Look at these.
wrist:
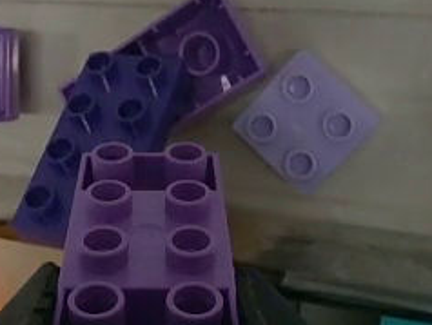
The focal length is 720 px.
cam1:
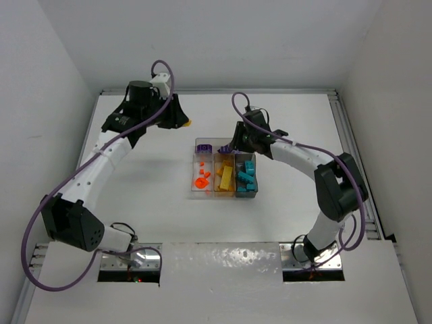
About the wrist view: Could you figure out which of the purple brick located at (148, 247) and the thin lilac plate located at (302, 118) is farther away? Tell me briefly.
Probably the thin lilac plate.

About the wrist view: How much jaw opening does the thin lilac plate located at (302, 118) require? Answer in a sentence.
I'd put it at 31 mm.

